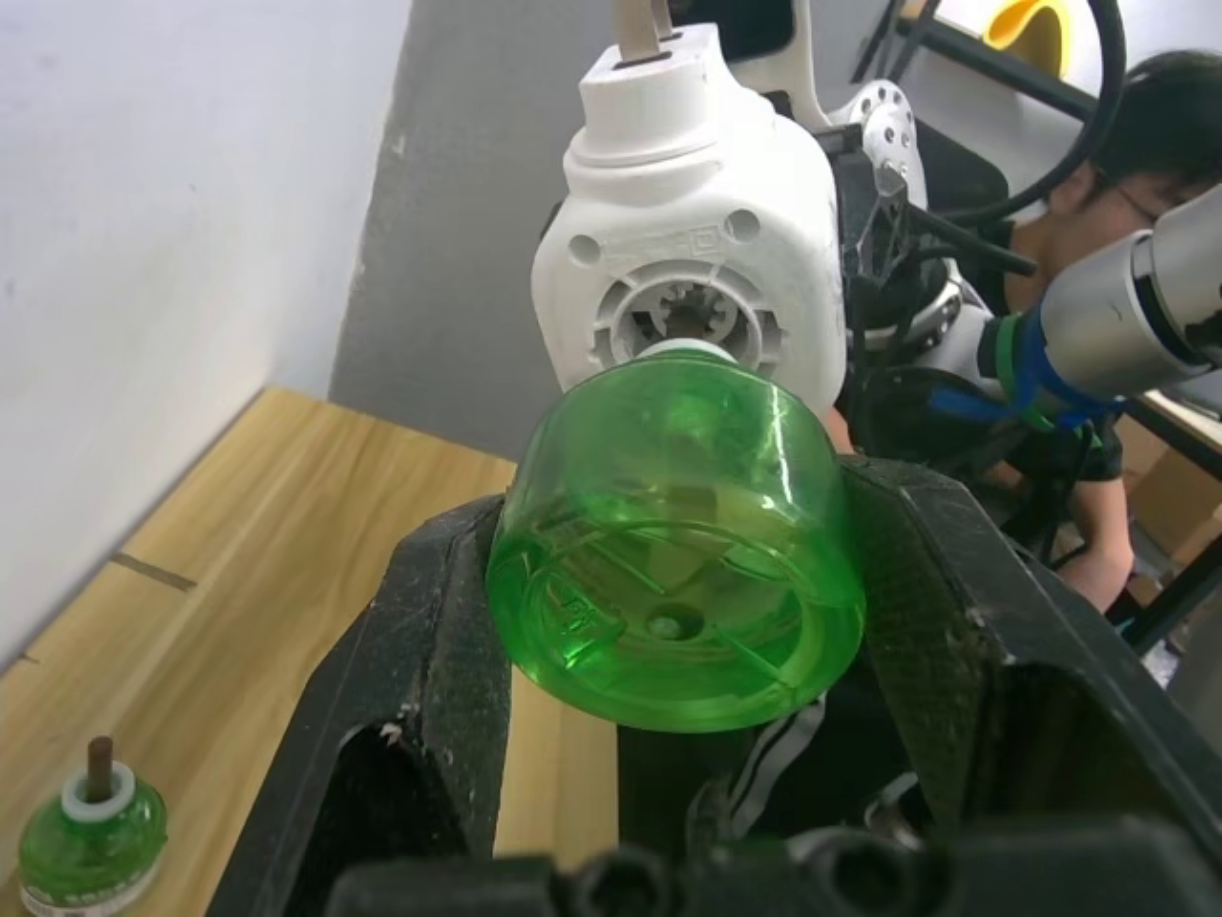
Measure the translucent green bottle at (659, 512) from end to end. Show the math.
Physical size ≈ 5.0 cm
Edges: (630, 363), (703, 732)
Apparent size = √((703 - 630)² + (732 - 363)²) = 376 px
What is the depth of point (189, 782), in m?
0.303
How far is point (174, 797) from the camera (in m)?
0.296
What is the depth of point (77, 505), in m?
0.339
